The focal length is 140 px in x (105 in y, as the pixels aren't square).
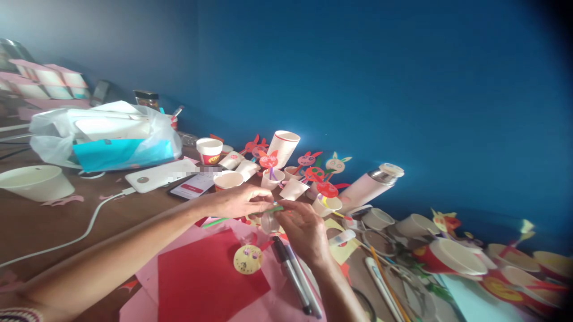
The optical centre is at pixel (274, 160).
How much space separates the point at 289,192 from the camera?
403mm

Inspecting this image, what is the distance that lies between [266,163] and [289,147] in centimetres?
9.3

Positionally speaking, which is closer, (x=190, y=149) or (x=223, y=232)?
(x=223, y=232)

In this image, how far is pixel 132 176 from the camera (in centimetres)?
33.3

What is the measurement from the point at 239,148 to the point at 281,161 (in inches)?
8.21

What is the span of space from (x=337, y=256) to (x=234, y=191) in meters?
0.322

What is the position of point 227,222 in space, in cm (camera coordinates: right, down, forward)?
(-10.9, 19.2, 32.7)

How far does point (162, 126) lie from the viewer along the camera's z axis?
1.258 ft

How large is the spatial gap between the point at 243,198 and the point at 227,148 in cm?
37.9

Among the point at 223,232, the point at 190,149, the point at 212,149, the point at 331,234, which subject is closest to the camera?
the point at 223,232

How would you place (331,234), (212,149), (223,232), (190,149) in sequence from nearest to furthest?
(223,232), (331,234), (212,149), (190,149)

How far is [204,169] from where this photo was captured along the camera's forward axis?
469mm

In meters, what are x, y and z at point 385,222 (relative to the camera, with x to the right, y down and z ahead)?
(0.305, 0.225, 0.385)

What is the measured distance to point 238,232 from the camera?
31.0 centimetres

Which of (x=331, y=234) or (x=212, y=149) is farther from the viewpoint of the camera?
(x=212, y=149)

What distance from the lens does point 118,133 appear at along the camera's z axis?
41.2 cm

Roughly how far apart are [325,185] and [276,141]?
0.652ft

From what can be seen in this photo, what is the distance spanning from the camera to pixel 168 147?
41.5 cm

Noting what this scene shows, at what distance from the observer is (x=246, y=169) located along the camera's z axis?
43.1 centimetres

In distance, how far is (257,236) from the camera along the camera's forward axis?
0.312m

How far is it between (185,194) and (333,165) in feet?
1.345

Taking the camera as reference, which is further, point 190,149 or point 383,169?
point 190,149

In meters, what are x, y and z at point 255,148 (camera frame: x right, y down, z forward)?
(-0.066, -0.058, 0.479)
